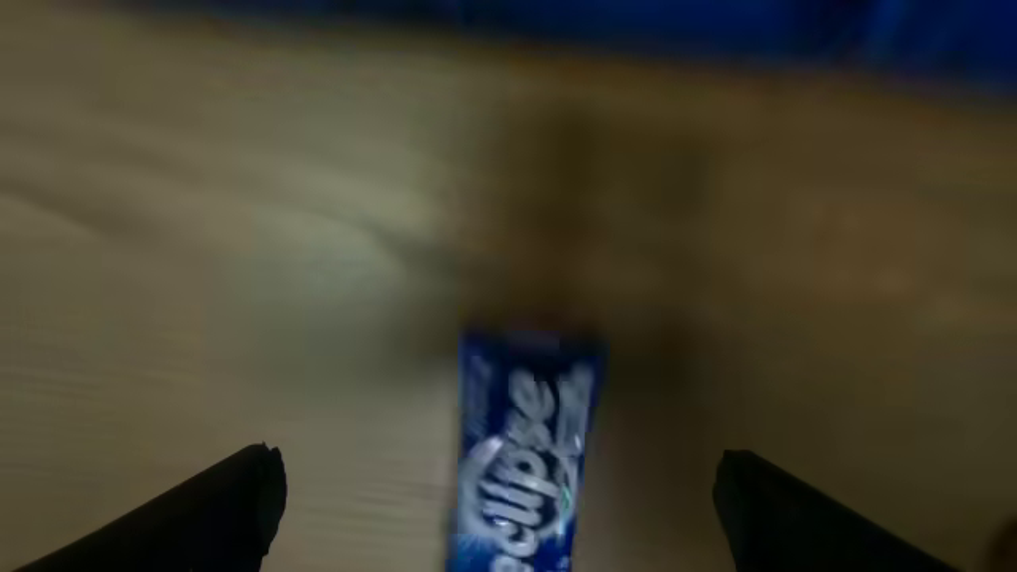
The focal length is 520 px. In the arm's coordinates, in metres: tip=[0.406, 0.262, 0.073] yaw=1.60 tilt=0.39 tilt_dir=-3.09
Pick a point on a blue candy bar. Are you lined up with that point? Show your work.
Blue candy bar: at (525, 467)
Spot straight below the gripper: (510, 372)
Error right in the picture ≈ 0.004 m
Error up in the picture ≈ -0.028 m
Picture right, in the arm's axes = (cos(yaw), sin(yaw)) = (cos(1.60), sin(1.60)) = (-0.029, 1.000)
Picture up, in the arm's axes = (-sin(yaw), cos(yaw)) = (-1.000, -0.029)
Move = error right × picture right + error up × picture up = 0.004 × (-0.029, 1.000) + (-0.028) × (-1.000, -0.029) = (0.028, 0.005) m
Goal = tip + move = (0.406, 0.262) + (0.028, 0.005) = (0.434, 0.267) m
Distance to move = √(0.028² + 0.005²) = 0.028 m
Lined up (within 0.02 m)? 0.028 ≥ 0.02, so no
